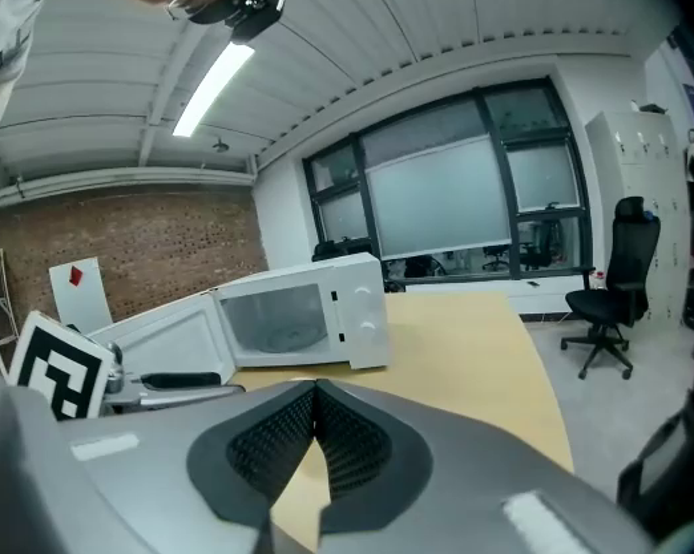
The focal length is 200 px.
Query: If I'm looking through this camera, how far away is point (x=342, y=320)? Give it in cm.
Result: About 45.1 centimeters
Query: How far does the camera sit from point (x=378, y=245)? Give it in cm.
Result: About 273.2 centimeters
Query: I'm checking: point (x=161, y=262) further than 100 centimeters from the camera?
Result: Yes
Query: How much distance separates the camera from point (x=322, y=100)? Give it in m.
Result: About 2.063 meters
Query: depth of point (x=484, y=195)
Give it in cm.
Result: About 204.7 centimeters
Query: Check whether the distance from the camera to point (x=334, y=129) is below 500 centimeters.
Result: Yes
